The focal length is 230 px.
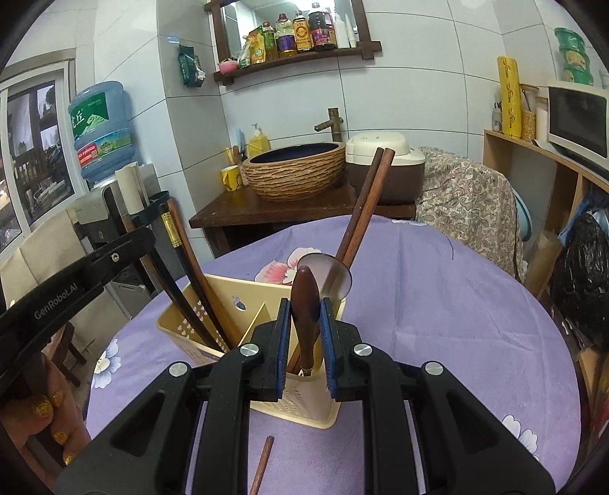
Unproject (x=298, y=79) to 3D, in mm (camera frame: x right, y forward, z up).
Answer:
(-30, 853, 745)

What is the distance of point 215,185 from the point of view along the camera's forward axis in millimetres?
974

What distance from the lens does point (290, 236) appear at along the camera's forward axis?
50.7 cm

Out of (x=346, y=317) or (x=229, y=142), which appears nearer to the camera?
(x=346, y=317)

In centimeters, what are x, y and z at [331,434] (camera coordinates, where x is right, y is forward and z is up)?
(2.8, 18.7, -19.8)

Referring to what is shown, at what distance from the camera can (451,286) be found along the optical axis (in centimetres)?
32.2

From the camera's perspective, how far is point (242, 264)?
0.48 meters

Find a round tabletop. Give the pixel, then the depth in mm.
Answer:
[438, 305], 302 mm

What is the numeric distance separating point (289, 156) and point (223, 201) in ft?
1.10

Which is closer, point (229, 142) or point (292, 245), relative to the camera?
point (292, 245)

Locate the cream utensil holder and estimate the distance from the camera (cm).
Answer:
(244, 305), 20.5 cm

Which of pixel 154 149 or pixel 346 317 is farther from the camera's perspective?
pixel 154 149

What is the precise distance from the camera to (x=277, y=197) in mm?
753

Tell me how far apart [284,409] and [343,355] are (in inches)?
6.58

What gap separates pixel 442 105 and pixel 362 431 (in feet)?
3.80

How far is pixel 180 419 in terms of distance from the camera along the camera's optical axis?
46mm

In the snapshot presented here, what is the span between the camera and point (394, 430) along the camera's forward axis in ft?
0.14

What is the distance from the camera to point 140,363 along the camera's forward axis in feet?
0.92

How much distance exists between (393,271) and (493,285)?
188 mm
